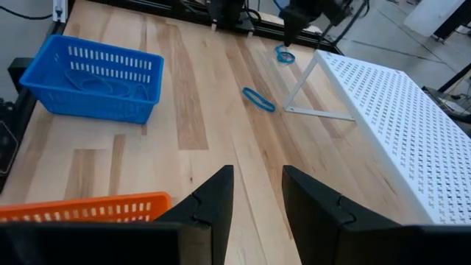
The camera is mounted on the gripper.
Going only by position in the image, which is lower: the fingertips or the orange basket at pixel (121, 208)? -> In the image, the orange basket at pixel (121, 208) appears lower than the fingertips.
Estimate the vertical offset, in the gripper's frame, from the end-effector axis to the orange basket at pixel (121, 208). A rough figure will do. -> For the arm to point straight at the orange basket at pixel (121, 208), its up/down shift in the gripper's frame is 94 mm down.
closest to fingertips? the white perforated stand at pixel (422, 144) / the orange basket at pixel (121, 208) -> The closer one is the orange basket.
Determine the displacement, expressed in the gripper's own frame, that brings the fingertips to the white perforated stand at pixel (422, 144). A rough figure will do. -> In the tool frame, the offset from the fingertips to the white perforated stand at pixel (422, 144) is 236 mm to the right, 68 mm down and 194 mm forward.
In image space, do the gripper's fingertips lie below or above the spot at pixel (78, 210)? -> The gripper's fingertips appear above the spot at pixel (78, 210) in the photo.
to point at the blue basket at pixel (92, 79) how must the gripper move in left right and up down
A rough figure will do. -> Roughly 242 mm to the left and 2 mm up.
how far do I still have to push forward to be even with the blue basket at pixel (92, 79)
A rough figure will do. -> 291 mm more.
